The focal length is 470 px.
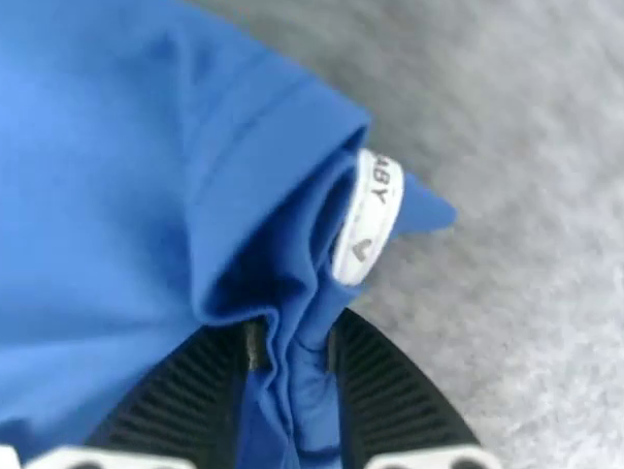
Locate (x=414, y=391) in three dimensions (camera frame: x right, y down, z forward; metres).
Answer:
(0.021, 0.032, 0.095)

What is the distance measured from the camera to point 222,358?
0.105 metres

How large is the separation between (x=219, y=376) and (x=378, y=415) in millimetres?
34

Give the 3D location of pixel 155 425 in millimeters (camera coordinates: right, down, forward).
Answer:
(-29, 35, 86)

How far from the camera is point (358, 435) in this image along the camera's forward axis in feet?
0.284

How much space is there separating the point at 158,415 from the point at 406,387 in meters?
0.049

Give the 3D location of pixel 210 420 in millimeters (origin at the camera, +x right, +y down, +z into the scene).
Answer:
(-19, 36, 90)

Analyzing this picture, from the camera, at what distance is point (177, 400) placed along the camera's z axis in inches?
3.62

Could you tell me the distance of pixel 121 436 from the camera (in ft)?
0.268

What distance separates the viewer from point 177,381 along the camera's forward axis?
3.78 inches

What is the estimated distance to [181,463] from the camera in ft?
0.253

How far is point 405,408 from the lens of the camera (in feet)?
0.299

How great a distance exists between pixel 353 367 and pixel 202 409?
32 mm

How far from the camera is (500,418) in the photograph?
16.8 cm

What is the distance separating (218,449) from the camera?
8.5cm

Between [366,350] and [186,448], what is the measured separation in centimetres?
4.3
